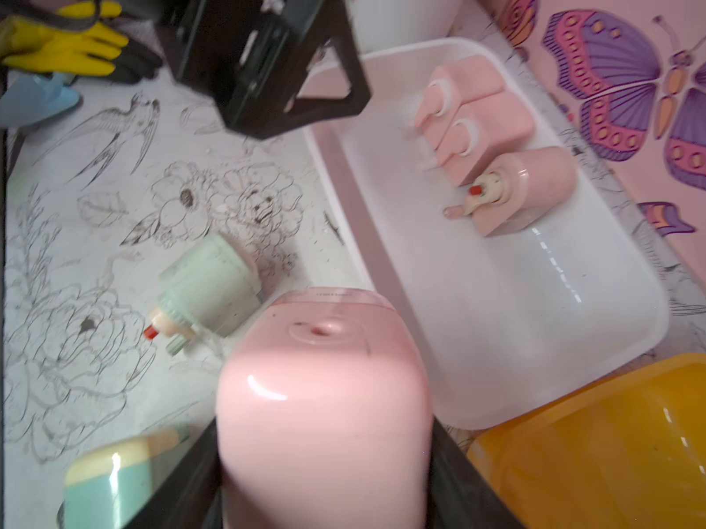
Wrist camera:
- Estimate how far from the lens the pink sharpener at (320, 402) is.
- 64 millimeters
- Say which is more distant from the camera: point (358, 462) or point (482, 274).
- point (482, 274)
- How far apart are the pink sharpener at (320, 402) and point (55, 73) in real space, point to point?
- 531 millimeters
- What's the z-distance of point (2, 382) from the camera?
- 237 millimeters
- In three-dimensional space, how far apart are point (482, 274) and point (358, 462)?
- 315 millimeters
